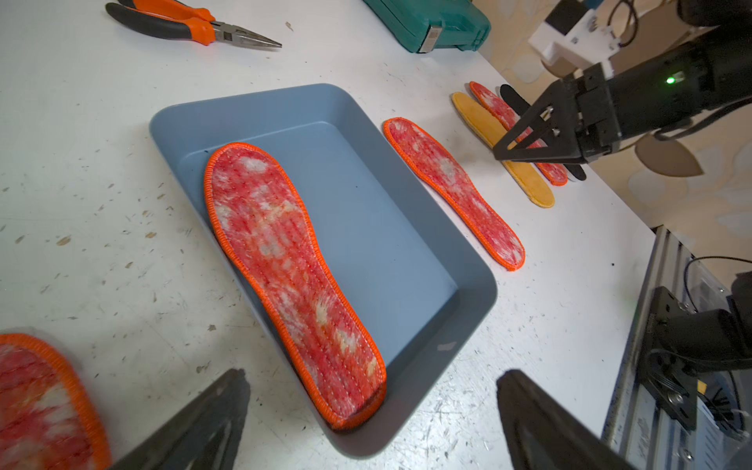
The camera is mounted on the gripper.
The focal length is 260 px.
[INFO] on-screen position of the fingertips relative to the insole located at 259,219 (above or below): below
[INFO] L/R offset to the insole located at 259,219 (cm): left: 9.5
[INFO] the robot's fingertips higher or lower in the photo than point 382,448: higher
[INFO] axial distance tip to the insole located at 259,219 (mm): 136
